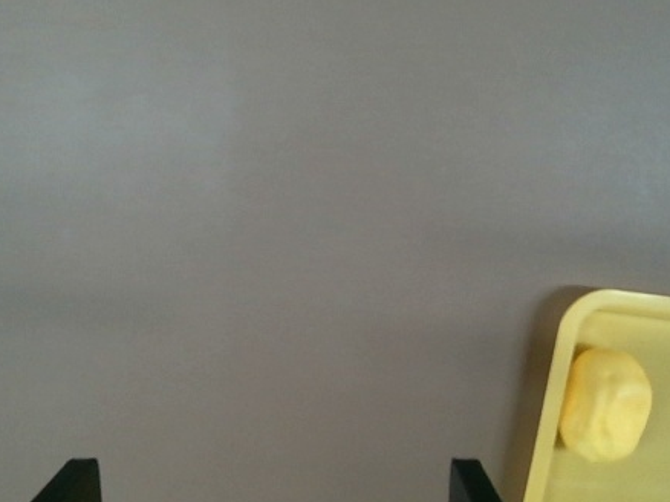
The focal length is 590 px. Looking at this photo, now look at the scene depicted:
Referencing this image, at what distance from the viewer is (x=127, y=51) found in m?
0.487

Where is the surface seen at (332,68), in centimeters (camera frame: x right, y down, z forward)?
(-0.2, -14.6, 47.9)

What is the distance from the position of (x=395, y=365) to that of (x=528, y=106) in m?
0.234

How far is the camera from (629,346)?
486 millimetres

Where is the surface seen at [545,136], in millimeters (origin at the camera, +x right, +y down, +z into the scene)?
(165, -89, 475)

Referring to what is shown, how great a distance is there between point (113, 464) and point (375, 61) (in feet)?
1.368

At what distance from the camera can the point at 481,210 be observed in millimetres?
483

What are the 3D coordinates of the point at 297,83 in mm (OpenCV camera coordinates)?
(-30, -134, 482)

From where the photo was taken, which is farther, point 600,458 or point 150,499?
point 150,499

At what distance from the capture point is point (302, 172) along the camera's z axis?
488 millimetres

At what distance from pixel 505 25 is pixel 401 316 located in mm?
243

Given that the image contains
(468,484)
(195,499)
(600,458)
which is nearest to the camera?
(468,484)

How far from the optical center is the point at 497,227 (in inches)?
19.06

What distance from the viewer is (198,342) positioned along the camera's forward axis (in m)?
0.506

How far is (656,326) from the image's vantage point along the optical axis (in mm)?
484

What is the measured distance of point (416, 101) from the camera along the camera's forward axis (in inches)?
18.81

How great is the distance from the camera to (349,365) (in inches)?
19.74

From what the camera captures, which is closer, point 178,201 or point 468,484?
point 468,484

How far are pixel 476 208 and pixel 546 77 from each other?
11.4 cm

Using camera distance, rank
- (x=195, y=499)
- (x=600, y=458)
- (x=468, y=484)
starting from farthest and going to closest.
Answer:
(x=195, y=499), (x=600, y=458), (x=468, y=484)

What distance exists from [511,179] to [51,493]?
0.423m

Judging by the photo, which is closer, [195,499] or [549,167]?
[549,167]

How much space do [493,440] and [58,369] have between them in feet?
1.265
